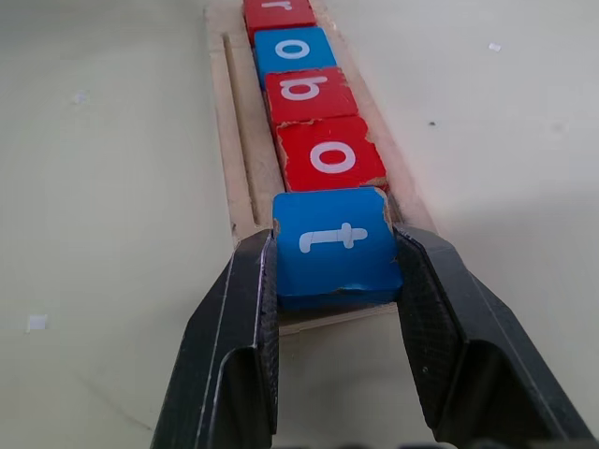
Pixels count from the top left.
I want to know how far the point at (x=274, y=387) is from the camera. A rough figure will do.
around 7 centimeters
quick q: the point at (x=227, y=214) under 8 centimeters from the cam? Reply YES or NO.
NO
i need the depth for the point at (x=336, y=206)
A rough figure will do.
around 10 centimeters
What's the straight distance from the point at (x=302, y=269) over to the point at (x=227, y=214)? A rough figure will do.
around 4 centimeters
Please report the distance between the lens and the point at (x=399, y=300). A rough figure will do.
around 9 centimeters
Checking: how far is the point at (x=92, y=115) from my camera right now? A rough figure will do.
around 15 centimeters
